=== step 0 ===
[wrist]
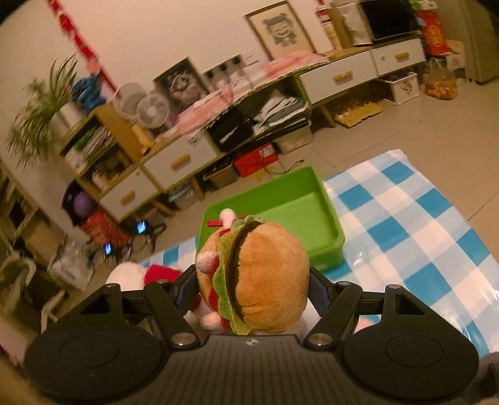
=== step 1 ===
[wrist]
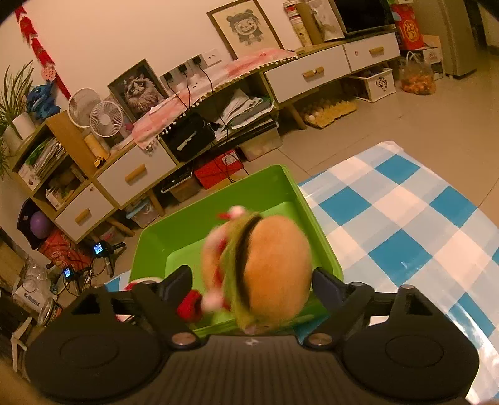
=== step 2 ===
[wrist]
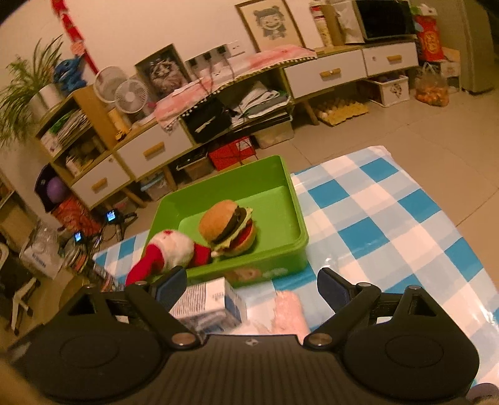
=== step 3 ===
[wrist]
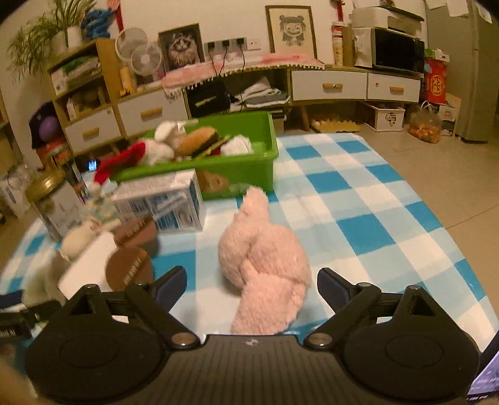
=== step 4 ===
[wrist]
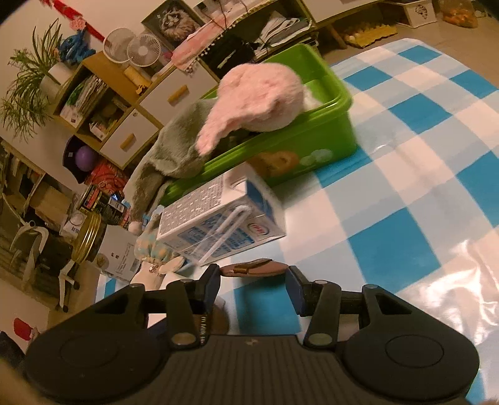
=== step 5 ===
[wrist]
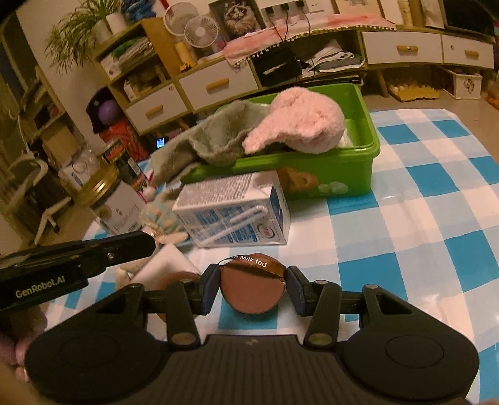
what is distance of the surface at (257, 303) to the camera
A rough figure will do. Around 14 cm.
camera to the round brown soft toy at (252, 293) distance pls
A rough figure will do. About 14 cm from the camera.
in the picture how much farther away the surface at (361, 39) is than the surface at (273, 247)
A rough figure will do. Looks like 50 cm.
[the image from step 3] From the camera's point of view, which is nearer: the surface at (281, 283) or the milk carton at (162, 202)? The surface at (281, 283) is nearer.
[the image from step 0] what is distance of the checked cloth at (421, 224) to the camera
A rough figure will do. Around 30 cm.
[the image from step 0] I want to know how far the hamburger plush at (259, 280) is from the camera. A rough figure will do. Roughly 10 cm from the viewpoint.
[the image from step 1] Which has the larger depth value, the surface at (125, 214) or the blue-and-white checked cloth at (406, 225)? the surface at (125, 214)
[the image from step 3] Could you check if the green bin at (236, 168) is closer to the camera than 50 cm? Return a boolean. true
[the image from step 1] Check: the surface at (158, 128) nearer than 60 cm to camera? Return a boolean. false
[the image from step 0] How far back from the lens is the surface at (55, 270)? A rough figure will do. It's about 124 cm away.
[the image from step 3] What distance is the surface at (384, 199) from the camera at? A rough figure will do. Maybe 28 cm.
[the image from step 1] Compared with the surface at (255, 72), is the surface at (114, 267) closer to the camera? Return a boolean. false
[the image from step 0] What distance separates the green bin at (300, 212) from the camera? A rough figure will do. It's 45 cm away.
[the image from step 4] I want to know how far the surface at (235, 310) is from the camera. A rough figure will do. That's 19 cm.
